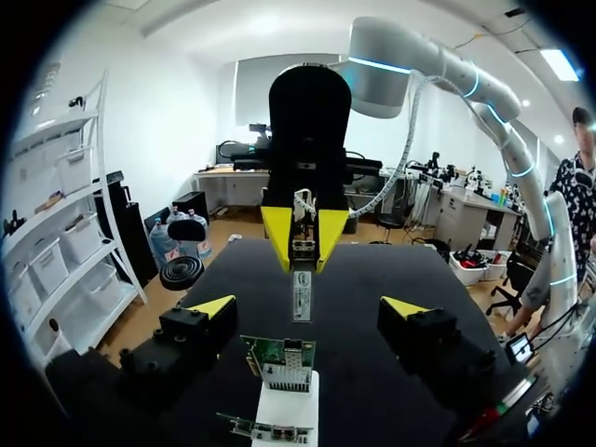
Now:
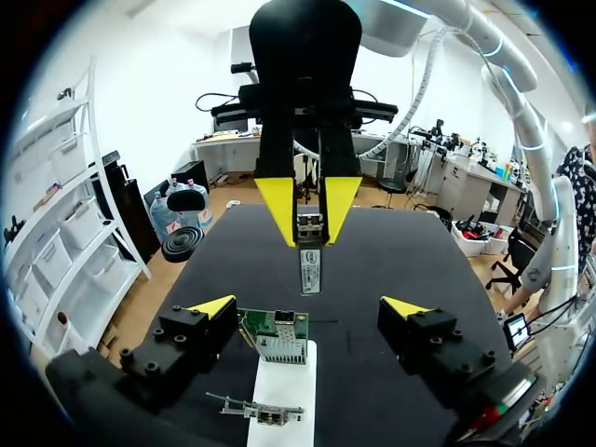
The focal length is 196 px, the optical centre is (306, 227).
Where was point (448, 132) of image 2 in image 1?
[443, 164]
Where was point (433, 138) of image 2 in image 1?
[429, 171]
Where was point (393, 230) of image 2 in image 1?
[391, 264]
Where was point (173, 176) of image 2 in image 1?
[174, 204]
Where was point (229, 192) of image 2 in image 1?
[228, 225]
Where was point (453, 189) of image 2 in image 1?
[449, 220]
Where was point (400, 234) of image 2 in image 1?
[399, 268]
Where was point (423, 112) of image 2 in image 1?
[419, 147]
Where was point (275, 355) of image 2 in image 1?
[280, 382]
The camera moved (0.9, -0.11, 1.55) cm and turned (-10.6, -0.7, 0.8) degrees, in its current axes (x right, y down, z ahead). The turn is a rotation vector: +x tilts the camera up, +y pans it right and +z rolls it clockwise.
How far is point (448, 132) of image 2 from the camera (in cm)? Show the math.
In image 1: (443, 164)
Lens distortion: too large to triangulate
Estimated depth ~ 216.6 cm
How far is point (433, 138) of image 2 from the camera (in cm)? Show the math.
In image 1: (429, 171)
Lens distortion: too large to triangulate
Estimated depth ~ 178.8 cm
